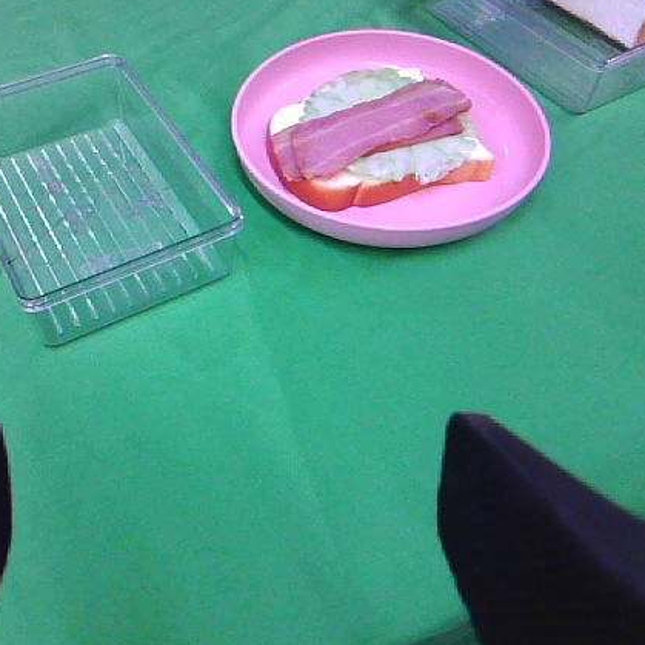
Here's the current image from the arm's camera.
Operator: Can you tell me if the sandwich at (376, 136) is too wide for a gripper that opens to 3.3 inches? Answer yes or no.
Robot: Yes
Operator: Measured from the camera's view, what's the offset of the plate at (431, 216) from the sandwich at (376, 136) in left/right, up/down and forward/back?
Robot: Right: 1.3 inches, down: 2.1 inches, back: 0.4 inches
